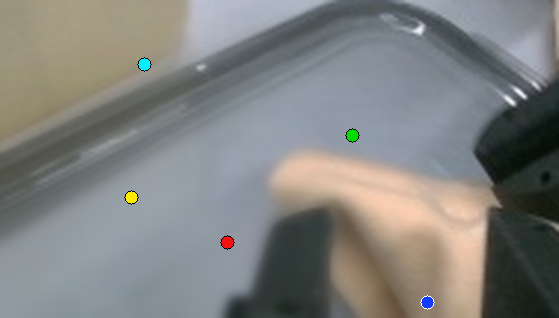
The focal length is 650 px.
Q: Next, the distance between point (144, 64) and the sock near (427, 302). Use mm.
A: ~105 mm
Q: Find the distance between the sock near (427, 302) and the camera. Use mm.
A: ~108 mm
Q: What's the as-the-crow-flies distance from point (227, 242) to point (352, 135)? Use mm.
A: ~48 mm
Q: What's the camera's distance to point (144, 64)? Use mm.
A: ~178 mm
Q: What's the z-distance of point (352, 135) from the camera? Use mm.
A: ~175 mm
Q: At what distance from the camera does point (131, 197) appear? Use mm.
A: ~155 mm
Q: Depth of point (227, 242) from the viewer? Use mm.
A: ~150 mm
